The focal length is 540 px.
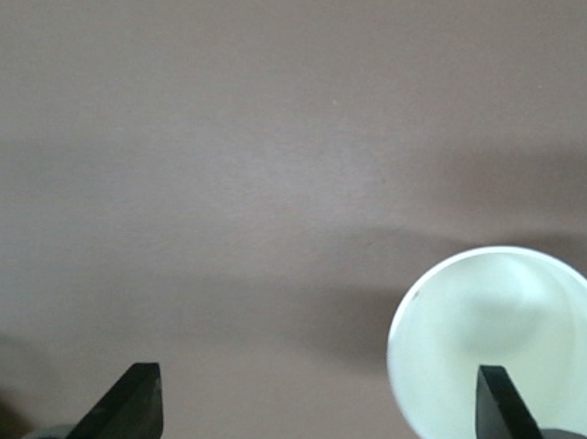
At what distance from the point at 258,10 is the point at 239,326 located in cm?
16.7

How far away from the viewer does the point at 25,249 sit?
33.0cm

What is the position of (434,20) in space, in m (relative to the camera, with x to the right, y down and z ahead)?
(0.069, -0.098, 0.252)

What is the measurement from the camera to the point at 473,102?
24.9cm

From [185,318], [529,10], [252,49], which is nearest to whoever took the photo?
[529,10]

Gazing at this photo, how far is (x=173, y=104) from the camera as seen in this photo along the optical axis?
296mm

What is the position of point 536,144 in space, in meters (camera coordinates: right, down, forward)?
(0.115, -0.036, 0.242)

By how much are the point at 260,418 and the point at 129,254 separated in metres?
0.12

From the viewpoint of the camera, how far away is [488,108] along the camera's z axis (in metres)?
0.25

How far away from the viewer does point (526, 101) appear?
242 mm

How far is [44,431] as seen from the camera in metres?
0.33

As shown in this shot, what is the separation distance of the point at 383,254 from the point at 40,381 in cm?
21.6

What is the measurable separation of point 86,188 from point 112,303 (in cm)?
6.6

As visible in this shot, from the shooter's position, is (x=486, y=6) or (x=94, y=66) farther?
(x=94, y=66)

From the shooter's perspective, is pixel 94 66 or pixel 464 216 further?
pixel 94 66

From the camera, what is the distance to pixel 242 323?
11.52 inches

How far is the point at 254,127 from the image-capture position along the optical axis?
28.3 cm

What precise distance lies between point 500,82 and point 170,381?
0.773 ft

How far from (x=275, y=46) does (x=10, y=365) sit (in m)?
0.24

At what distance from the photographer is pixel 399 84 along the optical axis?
25.9 centimetres

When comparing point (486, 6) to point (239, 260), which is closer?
point (486, 6)

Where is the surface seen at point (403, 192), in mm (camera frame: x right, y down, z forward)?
(55, -13, 262)

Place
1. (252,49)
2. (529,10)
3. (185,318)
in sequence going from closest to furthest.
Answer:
(529,10) → (252,49) → (185,318)
